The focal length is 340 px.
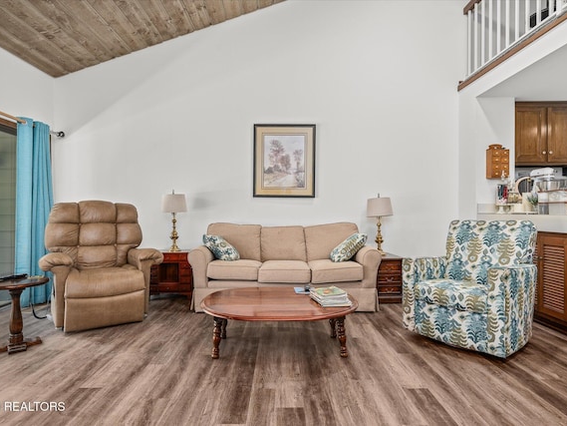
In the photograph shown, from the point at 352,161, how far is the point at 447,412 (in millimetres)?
3213

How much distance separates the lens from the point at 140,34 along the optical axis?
4155 millimetres

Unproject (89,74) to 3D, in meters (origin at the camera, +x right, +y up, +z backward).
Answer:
(-2.53, 1.81, -4.51)

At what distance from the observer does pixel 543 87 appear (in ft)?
12.0

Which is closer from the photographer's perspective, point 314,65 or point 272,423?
point 272,423

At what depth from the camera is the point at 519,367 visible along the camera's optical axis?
7.27 ft

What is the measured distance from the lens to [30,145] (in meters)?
3.87

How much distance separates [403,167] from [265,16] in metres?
2.68

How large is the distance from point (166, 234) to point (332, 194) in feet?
7.33

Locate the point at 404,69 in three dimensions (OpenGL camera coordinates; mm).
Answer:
(1596, 1896, -4433)

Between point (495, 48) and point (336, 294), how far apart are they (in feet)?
12.6

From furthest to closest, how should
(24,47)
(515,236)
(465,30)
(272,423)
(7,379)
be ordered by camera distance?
(465,30), (24,47), (515,236), (7,379), (272,423)

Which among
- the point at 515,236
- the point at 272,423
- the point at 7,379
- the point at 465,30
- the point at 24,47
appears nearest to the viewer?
the point at 272,423

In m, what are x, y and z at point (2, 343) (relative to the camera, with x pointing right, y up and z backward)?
(-2.20, -1.02, -2.73)

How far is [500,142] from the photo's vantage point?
3971 mm

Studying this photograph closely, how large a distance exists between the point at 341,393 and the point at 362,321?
1.36 m

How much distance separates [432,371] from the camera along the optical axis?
7.13 ft

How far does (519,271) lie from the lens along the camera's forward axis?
7.74ft

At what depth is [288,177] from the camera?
14.6ft

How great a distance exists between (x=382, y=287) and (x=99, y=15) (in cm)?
419

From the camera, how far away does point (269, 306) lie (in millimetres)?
2397

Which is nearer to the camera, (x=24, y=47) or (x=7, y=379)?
(x=7, y=379)

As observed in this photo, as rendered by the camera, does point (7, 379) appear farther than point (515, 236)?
No
